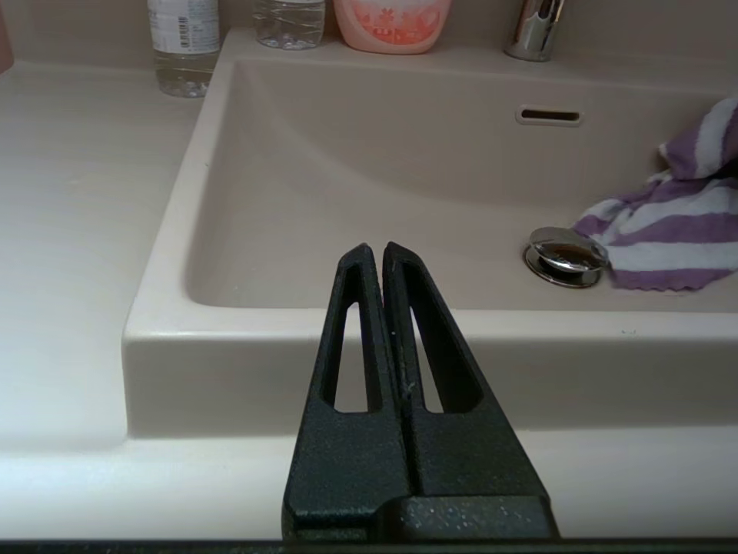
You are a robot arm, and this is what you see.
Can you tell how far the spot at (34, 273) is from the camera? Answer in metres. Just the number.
0.257

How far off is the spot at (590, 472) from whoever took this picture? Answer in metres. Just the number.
0.206

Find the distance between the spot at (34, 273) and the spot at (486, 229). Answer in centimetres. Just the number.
35.9

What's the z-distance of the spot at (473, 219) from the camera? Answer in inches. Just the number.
19.0

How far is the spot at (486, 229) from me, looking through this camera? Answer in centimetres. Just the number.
47.2

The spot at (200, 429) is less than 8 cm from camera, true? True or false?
False

